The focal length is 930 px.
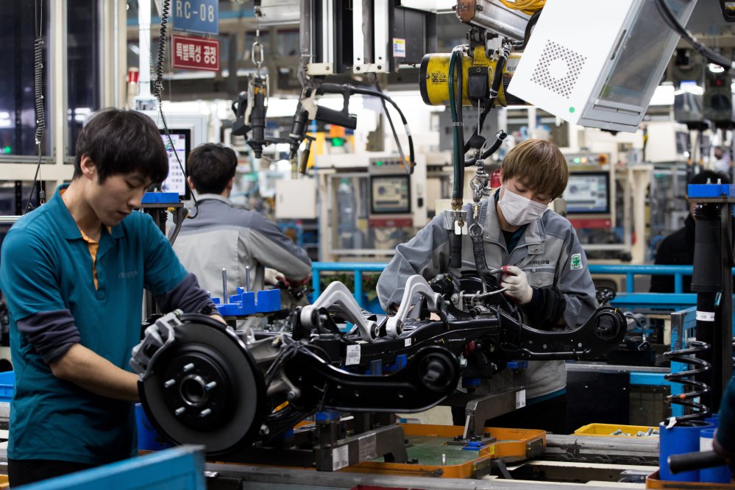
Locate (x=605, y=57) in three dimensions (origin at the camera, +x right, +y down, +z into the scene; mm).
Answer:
(566, -444, 2219)

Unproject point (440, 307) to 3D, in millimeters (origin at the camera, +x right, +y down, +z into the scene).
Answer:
(198, 171, 2541)

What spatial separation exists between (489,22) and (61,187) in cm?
146

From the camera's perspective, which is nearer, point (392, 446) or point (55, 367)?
point (55, 367)

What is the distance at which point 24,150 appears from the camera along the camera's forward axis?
17.2ft

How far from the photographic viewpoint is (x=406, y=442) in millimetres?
2627

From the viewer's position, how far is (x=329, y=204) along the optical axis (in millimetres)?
9516

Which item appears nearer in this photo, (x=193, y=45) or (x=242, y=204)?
(x=193, y=45)

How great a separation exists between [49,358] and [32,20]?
151 inches

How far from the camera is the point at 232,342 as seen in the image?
186 cm

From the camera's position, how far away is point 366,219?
9477mm

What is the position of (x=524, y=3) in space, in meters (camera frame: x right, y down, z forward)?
(0.49, -0.76, 2.93)

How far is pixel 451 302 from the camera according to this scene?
2.71 meters

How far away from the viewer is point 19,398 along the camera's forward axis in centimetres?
203

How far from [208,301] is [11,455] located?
21.9 inches

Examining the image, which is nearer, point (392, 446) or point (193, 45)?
point (392, 446)

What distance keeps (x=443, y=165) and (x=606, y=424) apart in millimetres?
6077

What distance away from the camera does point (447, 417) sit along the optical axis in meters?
5.02

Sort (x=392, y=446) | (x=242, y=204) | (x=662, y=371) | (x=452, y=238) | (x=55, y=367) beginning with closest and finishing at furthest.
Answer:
(x=55, y=367), (x=392, y=446), (x=452, y=238), (x=662, y=371), (x=242, y=204)

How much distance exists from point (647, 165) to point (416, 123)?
2708 mm

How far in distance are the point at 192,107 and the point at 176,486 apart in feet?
35.2

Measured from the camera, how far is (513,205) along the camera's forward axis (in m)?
2.93

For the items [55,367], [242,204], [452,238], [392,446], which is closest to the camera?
[55,367]
